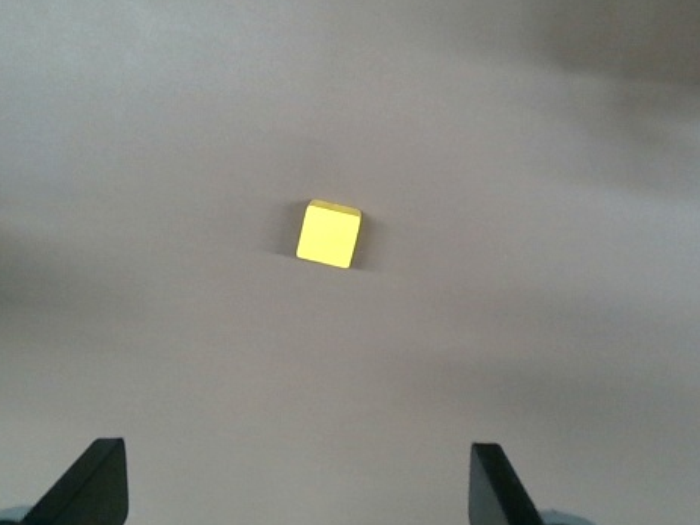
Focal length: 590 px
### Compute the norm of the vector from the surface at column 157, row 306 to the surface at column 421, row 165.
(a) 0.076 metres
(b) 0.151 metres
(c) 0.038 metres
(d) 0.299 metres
d

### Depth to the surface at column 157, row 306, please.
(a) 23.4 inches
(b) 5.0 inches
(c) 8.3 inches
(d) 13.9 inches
a

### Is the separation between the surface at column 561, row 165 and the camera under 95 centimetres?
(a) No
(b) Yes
b

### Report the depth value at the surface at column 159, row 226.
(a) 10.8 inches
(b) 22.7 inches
b

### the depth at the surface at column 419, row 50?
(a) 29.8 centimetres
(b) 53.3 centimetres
b

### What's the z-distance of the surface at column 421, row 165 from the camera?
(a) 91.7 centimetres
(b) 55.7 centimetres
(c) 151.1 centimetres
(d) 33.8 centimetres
b

